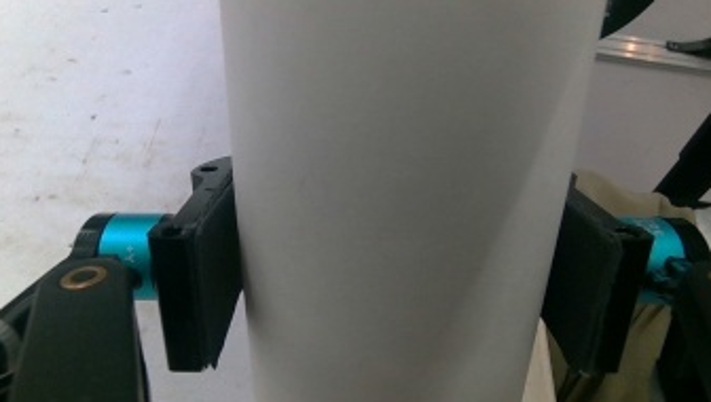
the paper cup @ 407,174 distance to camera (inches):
2.4
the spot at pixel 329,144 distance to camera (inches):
2.4
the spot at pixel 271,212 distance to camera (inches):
2.8
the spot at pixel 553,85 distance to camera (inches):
2.4
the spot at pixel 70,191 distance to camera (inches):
7.8
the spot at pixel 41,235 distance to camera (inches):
7.4
